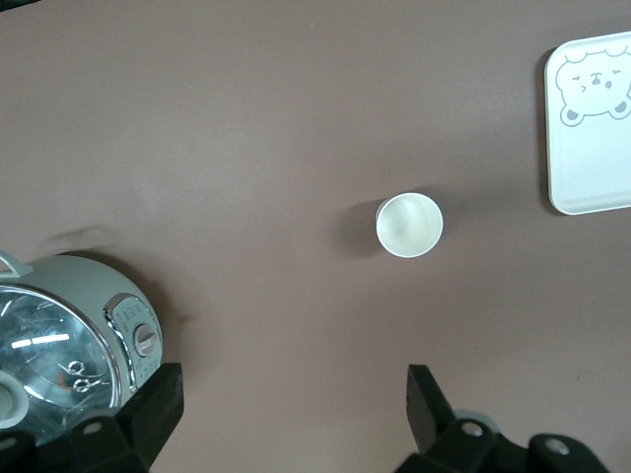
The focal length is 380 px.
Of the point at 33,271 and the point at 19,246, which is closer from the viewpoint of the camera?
the point at 33,271

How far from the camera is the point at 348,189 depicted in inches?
20.60

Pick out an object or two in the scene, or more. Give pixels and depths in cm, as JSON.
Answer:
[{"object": "pot", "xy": [87, 305], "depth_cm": 43.5}]

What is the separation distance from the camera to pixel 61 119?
50.9cm

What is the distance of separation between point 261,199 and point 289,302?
15.2 cm

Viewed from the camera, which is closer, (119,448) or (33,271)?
(119,448)

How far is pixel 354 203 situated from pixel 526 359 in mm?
349

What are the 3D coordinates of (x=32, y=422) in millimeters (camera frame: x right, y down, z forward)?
(-371, 235, 491)

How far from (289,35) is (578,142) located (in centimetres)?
40.6

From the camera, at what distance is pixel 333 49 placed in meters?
0.49

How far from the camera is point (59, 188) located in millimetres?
526

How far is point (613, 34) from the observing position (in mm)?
475

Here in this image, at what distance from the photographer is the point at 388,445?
595 mm

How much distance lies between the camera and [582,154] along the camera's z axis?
0.51m

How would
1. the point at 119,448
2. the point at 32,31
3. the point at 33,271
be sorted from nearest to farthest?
the point at 119,448 → the point at 33,271 → the point at 32,31

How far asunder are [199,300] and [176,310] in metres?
0.04

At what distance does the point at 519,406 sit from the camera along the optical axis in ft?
1.90

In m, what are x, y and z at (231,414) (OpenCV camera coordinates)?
(-0.135, 0.269, 0.588)
